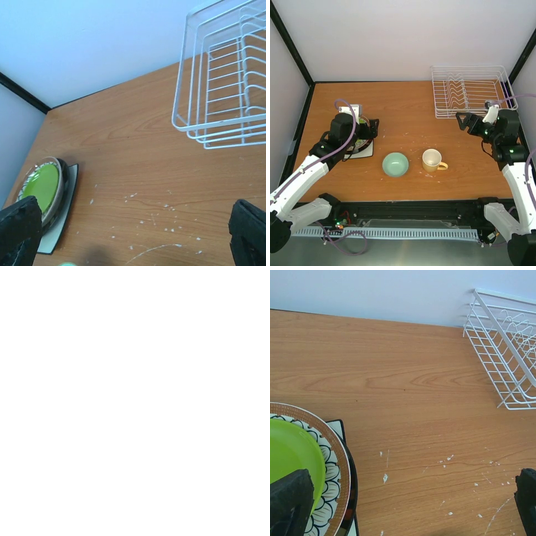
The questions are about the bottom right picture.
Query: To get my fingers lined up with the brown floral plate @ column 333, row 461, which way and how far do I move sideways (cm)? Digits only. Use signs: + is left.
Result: 10
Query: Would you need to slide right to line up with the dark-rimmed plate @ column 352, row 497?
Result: No
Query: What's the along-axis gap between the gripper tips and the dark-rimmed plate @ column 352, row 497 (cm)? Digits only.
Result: 11
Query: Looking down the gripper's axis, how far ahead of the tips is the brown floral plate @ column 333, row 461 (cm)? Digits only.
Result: 14
